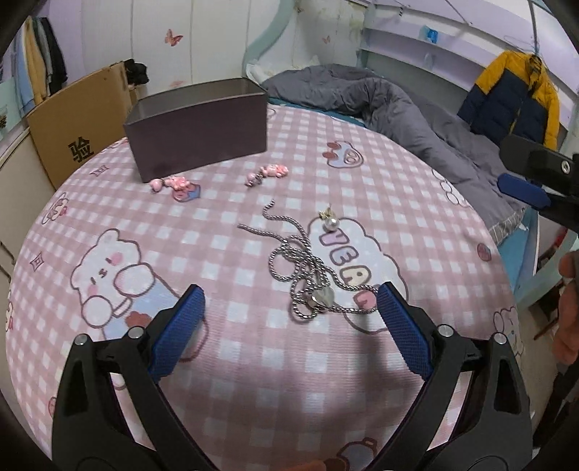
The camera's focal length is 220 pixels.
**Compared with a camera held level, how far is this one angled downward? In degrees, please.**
52

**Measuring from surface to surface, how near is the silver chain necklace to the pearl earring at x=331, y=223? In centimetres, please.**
1.7

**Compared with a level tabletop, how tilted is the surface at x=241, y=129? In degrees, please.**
90

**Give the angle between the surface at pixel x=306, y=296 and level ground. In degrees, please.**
1

